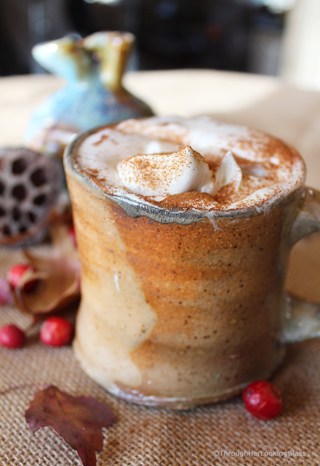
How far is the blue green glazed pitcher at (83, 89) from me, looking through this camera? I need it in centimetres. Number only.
38.4
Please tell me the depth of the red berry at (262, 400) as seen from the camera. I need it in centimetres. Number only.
26.6
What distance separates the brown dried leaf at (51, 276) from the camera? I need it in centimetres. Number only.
34.8
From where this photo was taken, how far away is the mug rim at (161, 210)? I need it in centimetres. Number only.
23.5
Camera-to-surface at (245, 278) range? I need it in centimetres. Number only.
25.3
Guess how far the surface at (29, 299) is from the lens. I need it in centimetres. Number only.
33.5
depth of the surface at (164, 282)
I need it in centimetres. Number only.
25.0
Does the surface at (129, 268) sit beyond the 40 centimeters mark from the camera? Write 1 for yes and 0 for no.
0
